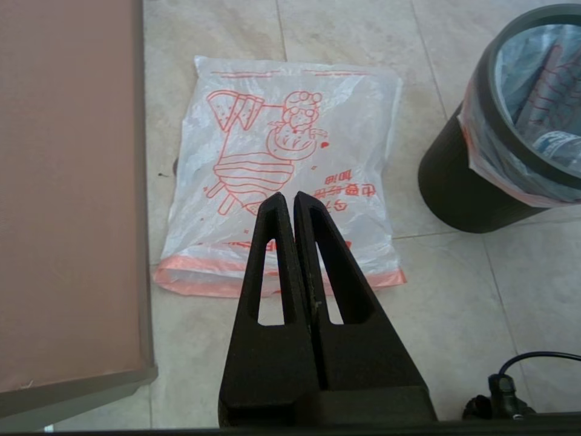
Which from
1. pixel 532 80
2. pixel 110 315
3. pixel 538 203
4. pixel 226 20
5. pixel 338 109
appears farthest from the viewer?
pixel 226 20

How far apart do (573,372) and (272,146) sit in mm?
640

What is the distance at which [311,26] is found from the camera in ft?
2.948

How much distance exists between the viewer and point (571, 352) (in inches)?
27.29

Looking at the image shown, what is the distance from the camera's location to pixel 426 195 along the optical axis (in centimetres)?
74.9

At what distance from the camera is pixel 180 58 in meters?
0.820

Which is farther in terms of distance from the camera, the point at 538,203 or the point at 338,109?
the point at 338,109

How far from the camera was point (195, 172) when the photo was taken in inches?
27.63

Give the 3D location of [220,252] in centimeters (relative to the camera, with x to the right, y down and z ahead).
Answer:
(-10.6, 5.3, 59.1)

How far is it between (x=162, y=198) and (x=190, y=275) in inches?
6.97

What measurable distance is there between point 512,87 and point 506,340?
413 millimetres

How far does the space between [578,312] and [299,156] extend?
558mm

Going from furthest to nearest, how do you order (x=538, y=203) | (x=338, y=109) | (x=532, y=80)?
(x=338, y=109), (x=532, y=80), (x=538, y=203)

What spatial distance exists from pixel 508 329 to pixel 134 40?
2.837 feet

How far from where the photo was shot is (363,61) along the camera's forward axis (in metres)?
0.877

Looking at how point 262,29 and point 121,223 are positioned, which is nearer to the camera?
point 121,223

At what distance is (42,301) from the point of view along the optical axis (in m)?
0.337

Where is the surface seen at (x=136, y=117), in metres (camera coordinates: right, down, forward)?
(-0.279, -0.182, 0.692)

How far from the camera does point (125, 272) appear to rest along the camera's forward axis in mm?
536

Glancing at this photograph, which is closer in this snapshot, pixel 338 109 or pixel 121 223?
pixel 121 223

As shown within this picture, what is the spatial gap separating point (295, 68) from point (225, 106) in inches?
6.21

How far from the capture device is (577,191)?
0.491m

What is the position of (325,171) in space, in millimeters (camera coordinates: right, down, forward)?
(60, -80, 683)
